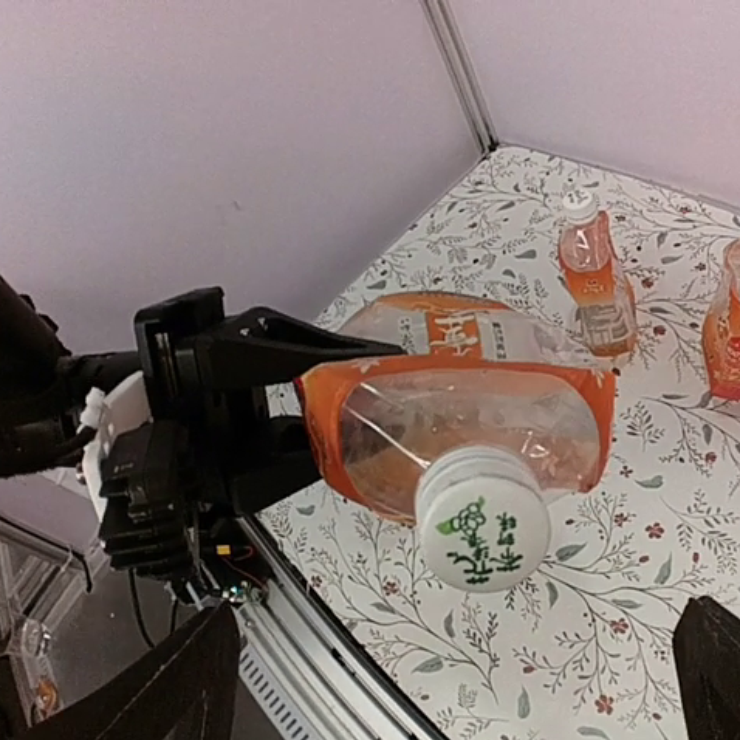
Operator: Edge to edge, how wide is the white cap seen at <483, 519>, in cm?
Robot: about 2.8 cm
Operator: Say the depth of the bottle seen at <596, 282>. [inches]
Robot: about 18.5 in
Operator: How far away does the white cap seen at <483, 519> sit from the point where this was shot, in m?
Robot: about 0.107 m
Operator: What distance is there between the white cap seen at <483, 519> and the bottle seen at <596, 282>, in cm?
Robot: about 39.9 cm
